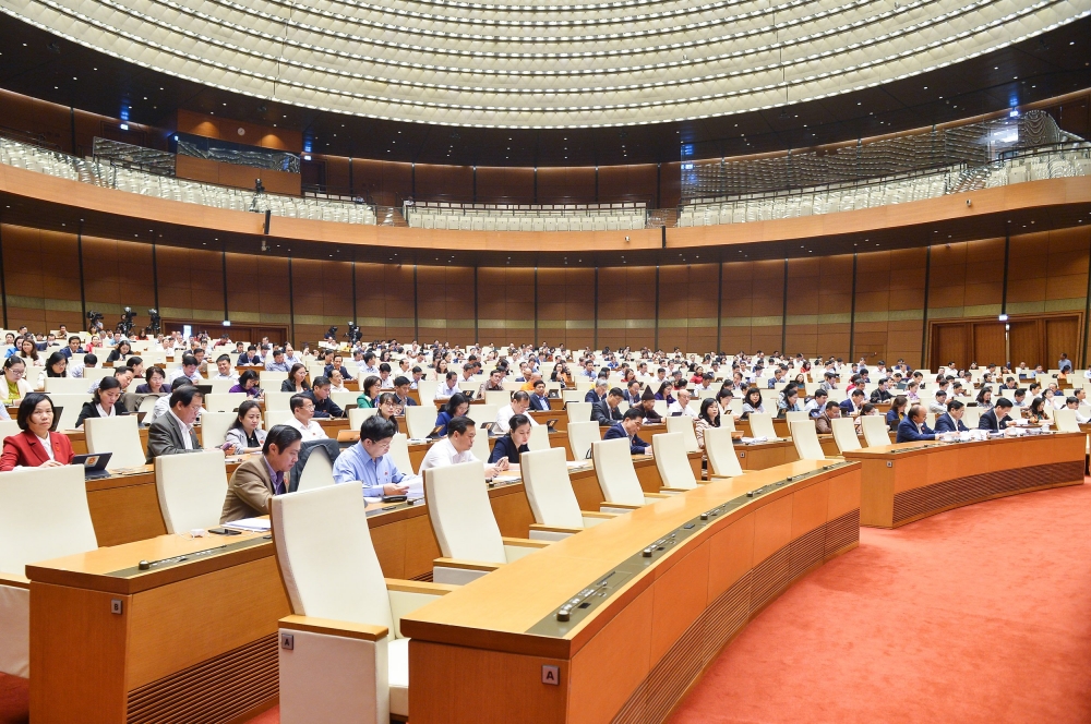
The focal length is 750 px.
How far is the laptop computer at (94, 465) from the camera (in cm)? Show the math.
Endpoints: (72, 461), (110, 457)
Actual span ~ 20.6 cm
Span in the image = sqrt((110 - 72)**2 + (461 - 457)**2) = 38 px
Distance = focal length * actual span / span in the image = 750 * 20.6 / 38 = 406.6 cm
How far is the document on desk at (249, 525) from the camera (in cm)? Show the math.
Endpoints: (222, 524), (270, 524)
Actual span ~ 19.6 cm
Span in the image = 270 - 222 = 48 px
Distance = focal length * actual span / span in the image = 750 * 19.6 / 48 = 306.3 cm
